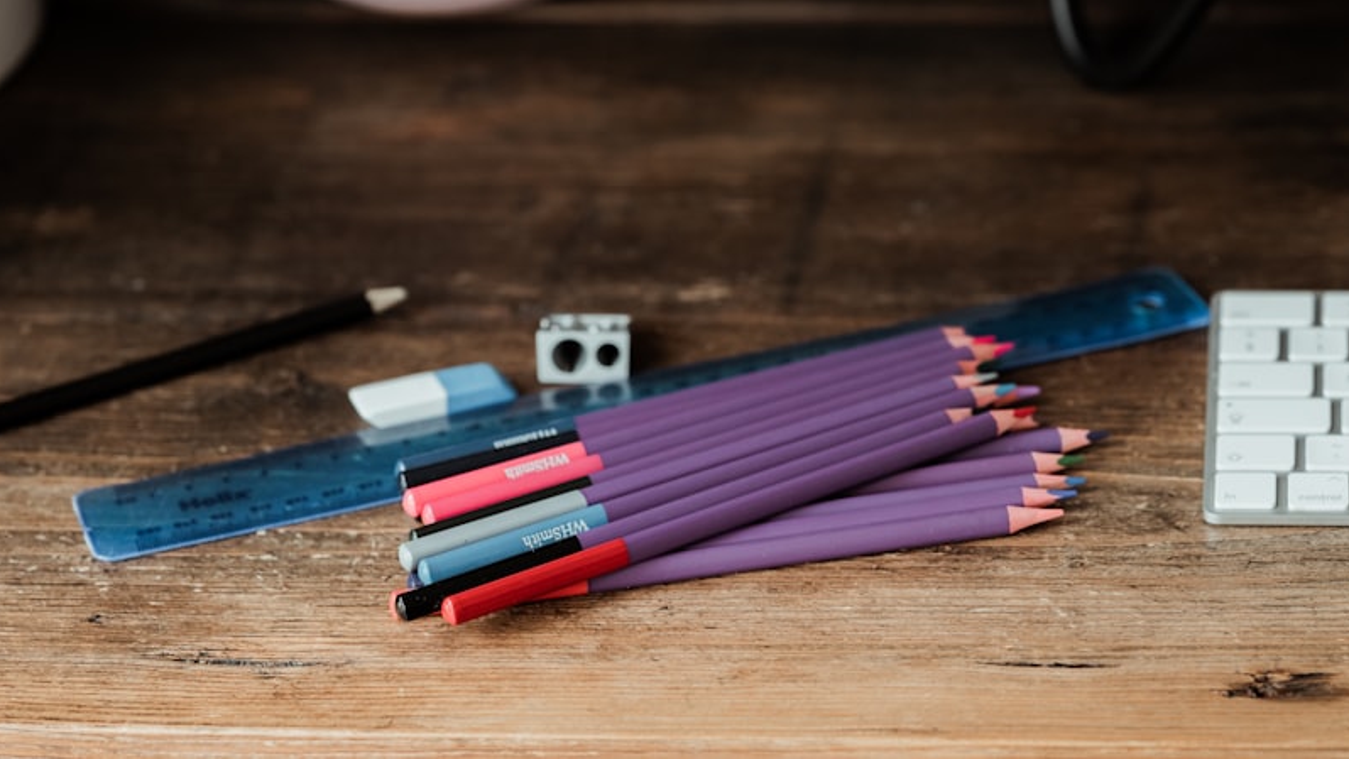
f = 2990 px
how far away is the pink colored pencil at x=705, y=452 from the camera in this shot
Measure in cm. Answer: 75.1 cm.
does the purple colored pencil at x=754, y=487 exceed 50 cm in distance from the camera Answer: Yes.
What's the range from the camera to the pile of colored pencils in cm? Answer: 74.4 cm.
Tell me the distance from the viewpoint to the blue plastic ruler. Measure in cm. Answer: 77.2 cm.
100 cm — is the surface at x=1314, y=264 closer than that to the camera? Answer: Yes.
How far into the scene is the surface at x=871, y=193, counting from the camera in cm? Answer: 87.0 cm.
